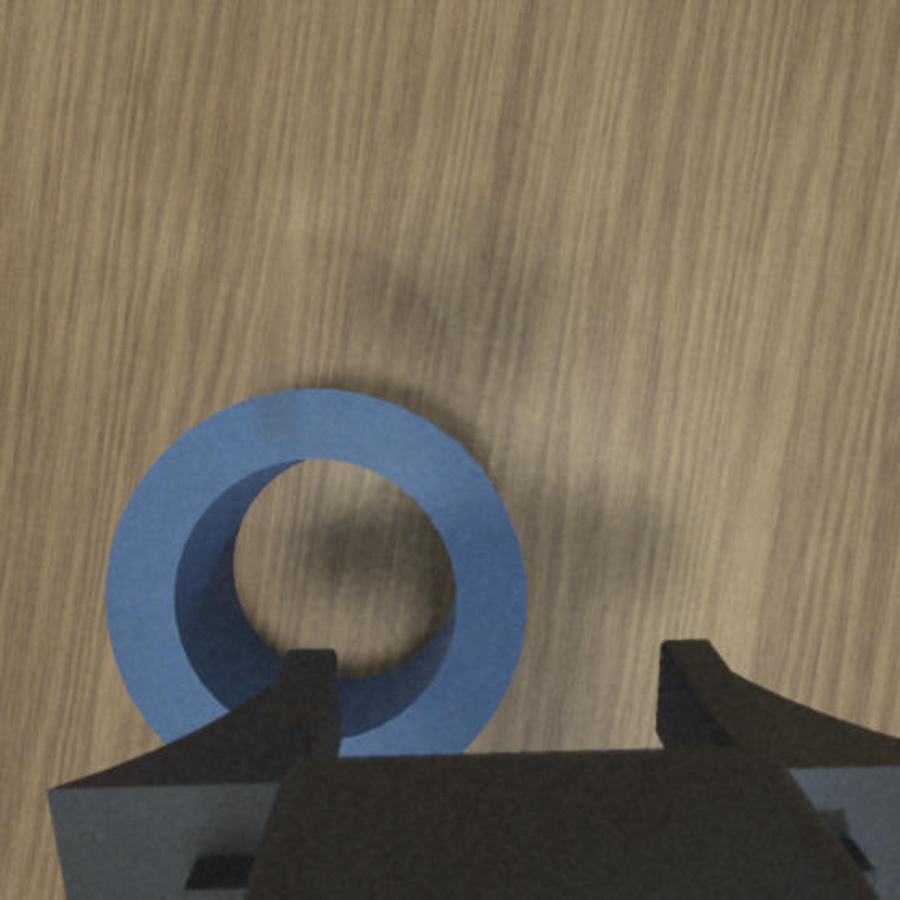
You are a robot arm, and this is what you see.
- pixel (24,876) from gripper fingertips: 0.213 m
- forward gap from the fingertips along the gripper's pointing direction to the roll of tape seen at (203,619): 0.069 m
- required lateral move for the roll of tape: left
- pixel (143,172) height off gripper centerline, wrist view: up 0.111 m
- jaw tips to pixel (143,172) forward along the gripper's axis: 0.131 m
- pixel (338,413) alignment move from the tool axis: left 0.038 m; up 0.042 m
